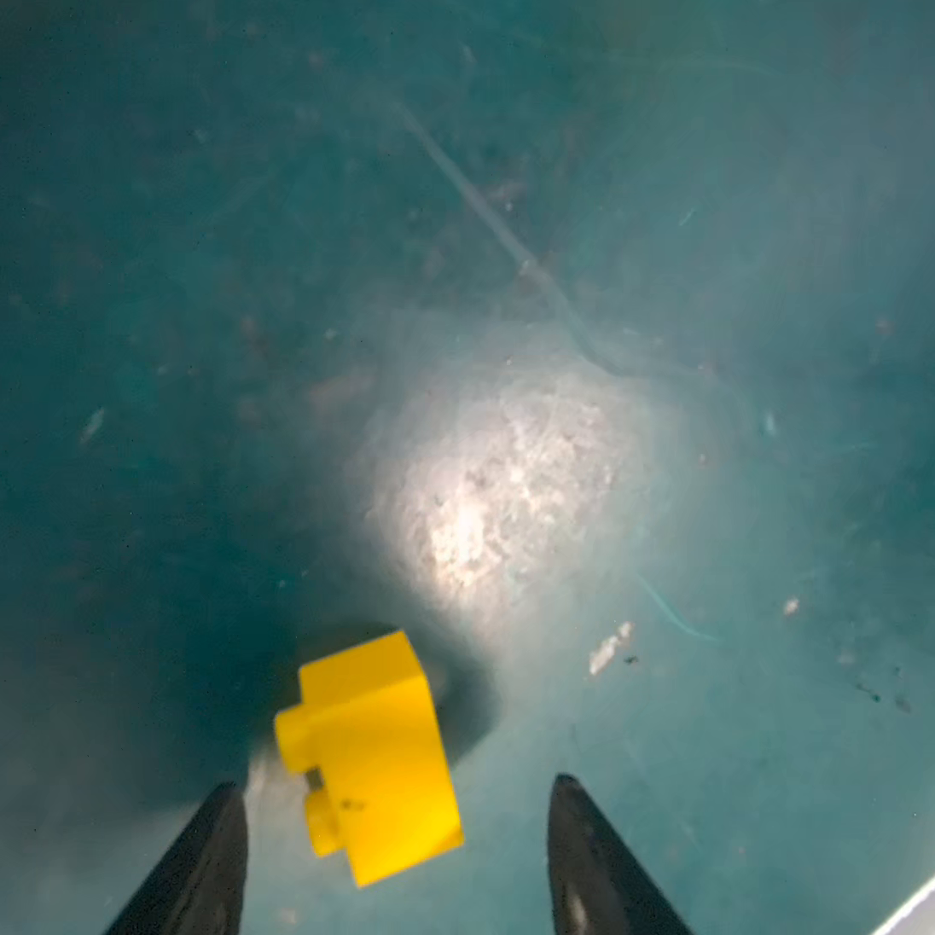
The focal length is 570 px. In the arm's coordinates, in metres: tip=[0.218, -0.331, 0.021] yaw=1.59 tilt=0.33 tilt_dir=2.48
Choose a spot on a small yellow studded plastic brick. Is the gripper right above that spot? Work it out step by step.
Small yellow studded plastic brick: pixel (375, 762)
Where the gripper would land: (390, 784)
Offset right in the picture ≈ -0.003 m
Offset up in the picture ≈ 0.008 m
Picture right, in the arm's axes = (cos(yaw), sin(yaw)) = (cos(1.59), sin(1.59)) = (-0.019, 1.000)
Picture up, in the arm's axes = (-sin(yaw), cos(yaw)) = (-1.000, -0.019)
Move = offset right × picture right + offset up × picture up = -0.003 × (-0.019, 1.000) + 0.008 × (-1.000, -0.019) = (-0.008, -0.003) m
New position = tip + move = (0.218, -0.331) + (-0.008, -0.003) = (0.210, -0.334) m
Distance to move = √((-0.008)² + (-0.003)²) = 0.009 m
Lined up (within 0.02 m)? 0.009 < 0.02, so yes
